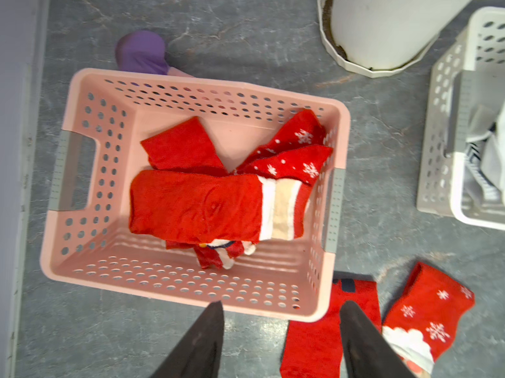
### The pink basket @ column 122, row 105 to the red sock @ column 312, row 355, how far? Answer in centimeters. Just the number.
39.9

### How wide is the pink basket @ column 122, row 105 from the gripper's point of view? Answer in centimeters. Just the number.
29.9

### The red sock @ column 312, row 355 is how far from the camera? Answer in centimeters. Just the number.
29.0

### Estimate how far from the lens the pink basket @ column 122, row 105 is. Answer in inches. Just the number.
11.3

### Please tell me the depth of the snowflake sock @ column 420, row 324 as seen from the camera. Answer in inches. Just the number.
11.1

